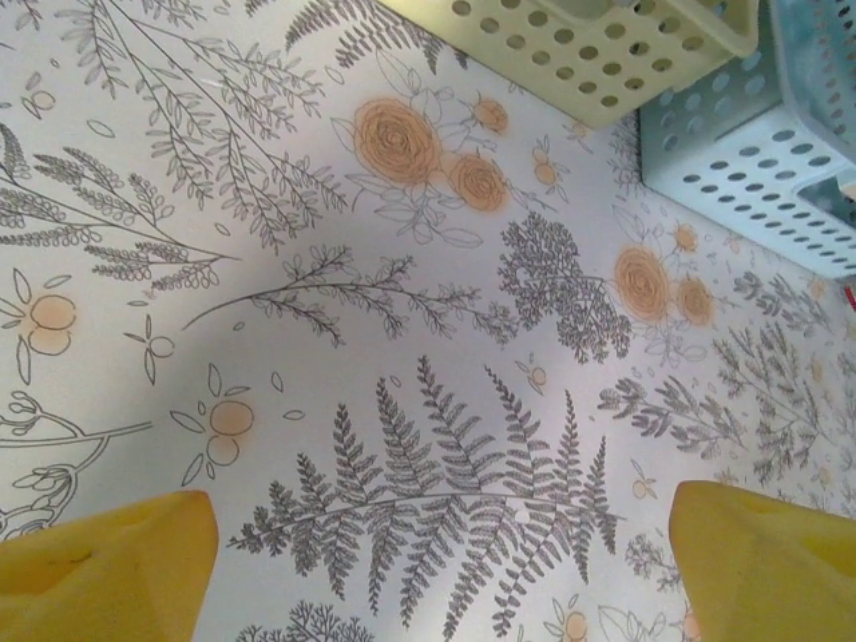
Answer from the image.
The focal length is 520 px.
For someone facing the lens head-on, which arm, right or left, would have to reach across their body to touch the light blue basket located at [753, 146]?
right

Suppose the robot wants the yellow basket located at [593, 56] dead centre in its view. Should it rotate the camera left or right?
right

